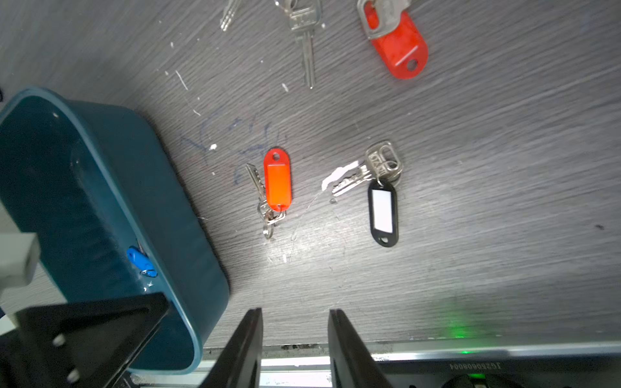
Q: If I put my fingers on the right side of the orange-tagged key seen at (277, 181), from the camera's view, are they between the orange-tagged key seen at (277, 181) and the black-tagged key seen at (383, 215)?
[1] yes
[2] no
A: 1
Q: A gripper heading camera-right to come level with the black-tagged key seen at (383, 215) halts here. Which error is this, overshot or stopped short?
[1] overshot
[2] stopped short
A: 2
